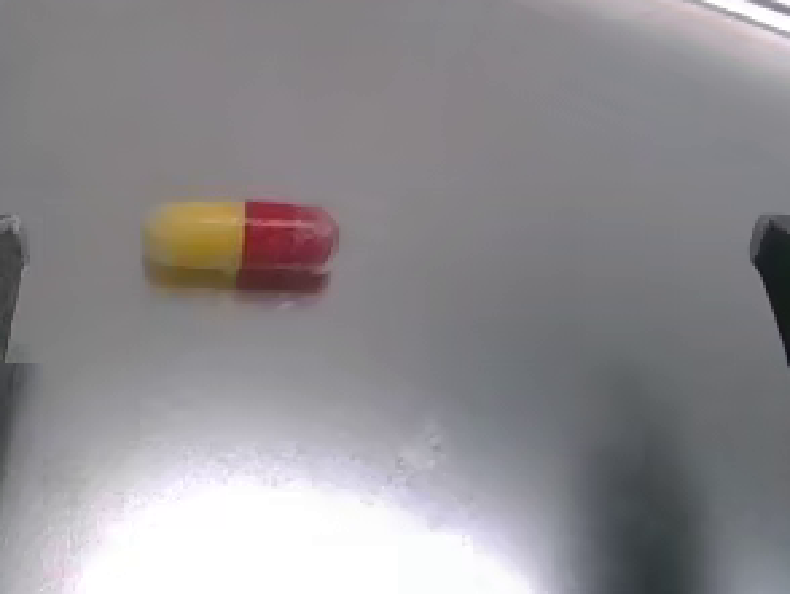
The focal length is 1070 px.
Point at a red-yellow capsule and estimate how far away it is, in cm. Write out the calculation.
Position in the image: (232, 240)
Opposite edges: (143, 239), (337, 239)
Apparent span = 337 - 143 = 194 px
True span ≈ 2.1 cm
Depth = focal length × true span / apparent span = 1070 × 2.1 / 194 = 11.6 cm
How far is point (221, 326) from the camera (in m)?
0.114
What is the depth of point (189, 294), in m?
0.116
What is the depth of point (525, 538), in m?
0.103
